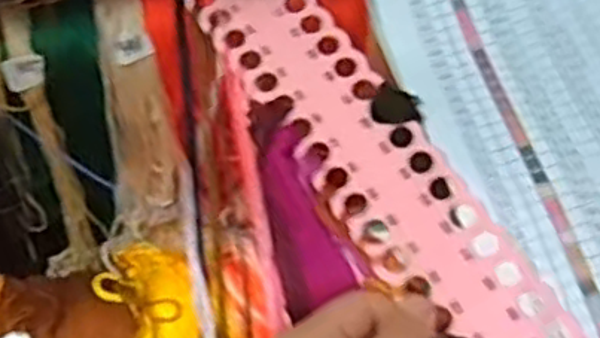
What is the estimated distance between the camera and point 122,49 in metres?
0.473

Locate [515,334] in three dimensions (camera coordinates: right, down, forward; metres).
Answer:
(0.091, 0.069, 0.380)

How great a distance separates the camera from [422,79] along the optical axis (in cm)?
44.9

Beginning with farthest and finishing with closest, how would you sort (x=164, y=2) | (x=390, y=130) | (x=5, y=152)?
(x=5, y=152)
(x=164, y=2)
(x=390, y=130)

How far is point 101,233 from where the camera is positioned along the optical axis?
0.558 metres

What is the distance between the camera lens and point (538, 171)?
411 millimetres

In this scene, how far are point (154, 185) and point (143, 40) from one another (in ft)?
0.352

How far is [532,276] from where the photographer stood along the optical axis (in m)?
0.390

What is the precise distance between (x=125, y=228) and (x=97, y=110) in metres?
0.091

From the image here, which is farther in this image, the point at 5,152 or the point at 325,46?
the point at 5,152

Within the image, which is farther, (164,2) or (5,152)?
(5,152)

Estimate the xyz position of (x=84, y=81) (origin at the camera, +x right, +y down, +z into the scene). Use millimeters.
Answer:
(-117, -48, 477)

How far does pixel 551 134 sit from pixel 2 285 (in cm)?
26.6

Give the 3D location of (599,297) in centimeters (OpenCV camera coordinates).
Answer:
(12.7, 5.4, 38.3)

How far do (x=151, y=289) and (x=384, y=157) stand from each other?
12.3 centimetres

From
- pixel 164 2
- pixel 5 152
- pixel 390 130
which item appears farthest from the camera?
pixel 5 152

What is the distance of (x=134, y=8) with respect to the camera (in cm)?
46.8

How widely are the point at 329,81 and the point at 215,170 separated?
7.1 centimetres

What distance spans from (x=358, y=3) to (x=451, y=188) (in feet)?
0.434

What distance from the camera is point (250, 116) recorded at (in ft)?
1.415

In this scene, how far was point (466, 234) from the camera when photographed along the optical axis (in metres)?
0.399

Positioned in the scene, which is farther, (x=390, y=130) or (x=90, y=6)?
(x=90, y=6)

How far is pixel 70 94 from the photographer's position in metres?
0.480
